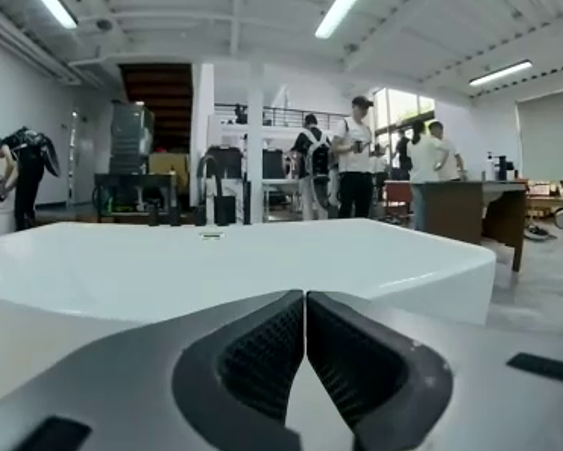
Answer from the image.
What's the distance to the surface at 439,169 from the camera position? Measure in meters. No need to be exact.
Looks like 2.27 meters.
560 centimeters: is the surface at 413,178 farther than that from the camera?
Nope
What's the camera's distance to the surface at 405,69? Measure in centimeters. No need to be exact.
Close to 312 centimeters.
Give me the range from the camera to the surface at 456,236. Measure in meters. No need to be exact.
Roughly 1.28 meters.
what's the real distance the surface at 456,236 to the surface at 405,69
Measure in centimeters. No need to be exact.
Estimated: 357 centimeters.
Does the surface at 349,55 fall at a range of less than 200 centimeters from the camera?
Nope
